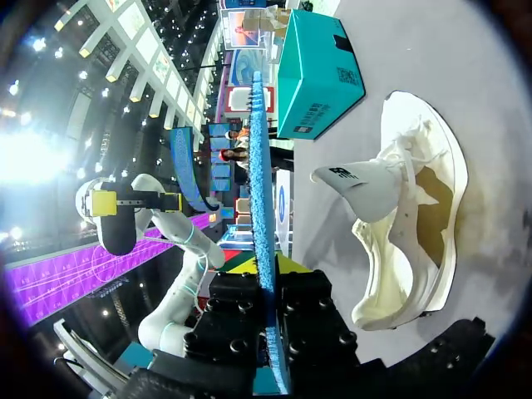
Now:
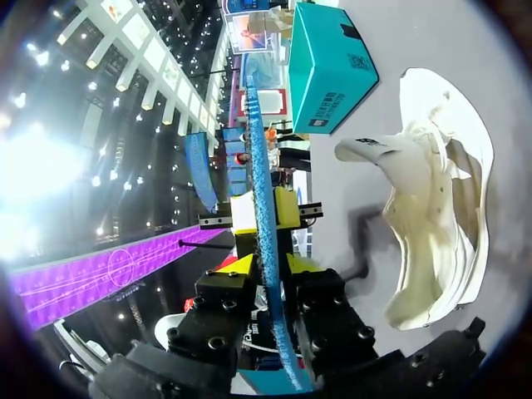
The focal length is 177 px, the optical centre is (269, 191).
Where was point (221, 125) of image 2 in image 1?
[207, 120]
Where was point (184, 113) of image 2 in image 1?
[172, 106]
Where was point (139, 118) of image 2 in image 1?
[126, 110]
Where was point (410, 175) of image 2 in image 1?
[374, 205]
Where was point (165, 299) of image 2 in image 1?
[148, 295]
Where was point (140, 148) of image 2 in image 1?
[125, 140]
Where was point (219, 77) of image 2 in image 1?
[208, 72]
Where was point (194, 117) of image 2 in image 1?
[181, 111]
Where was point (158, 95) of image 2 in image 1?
[147, 87]
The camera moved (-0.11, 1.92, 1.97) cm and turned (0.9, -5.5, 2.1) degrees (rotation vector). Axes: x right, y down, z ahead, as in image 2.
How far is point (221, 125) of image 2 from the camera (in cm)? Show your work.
Match in image 1: (207, 120)
Lens distortion: too large to triangulate
Depth by eye ~ 789.0 cm
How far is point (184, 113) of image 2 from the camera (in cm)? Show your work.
Match in image 1: (172, 106)
Lens distortion: too large to triangulate
Depth by eye ~ 661.7 cm
